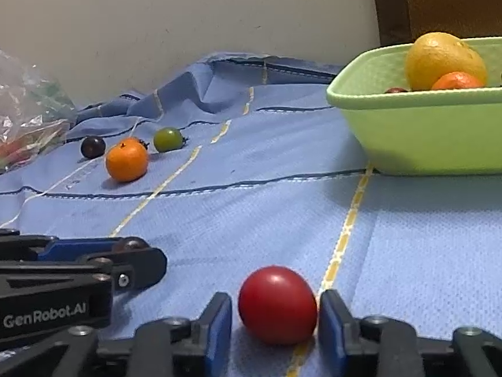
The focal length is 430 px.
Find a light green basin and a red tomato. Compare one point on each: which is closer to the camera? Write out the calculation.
Light green basin: at (469, 130), depth ≈ 20.9 cm
Red tomato: at (278, 305), depth ≈ 13.6 cm
Comparison: 13.6 < 20.9
Answer: red tomato
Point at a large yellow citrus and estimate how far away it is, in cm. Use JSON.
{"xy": [446, 61], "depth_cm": 28.2}
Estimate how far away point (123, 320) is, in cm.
19.4
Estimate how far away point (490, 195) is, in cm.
20.9
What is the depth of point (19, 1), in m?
0.570
